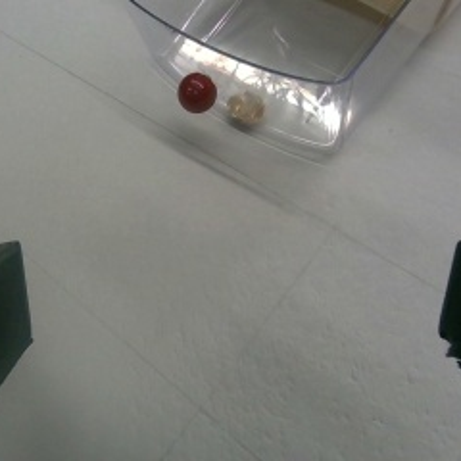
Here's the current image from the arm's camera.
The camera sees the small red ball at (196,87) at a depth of 17.9 centimetres.
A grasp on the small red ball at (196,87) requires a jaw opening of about 1.6 centimetres.
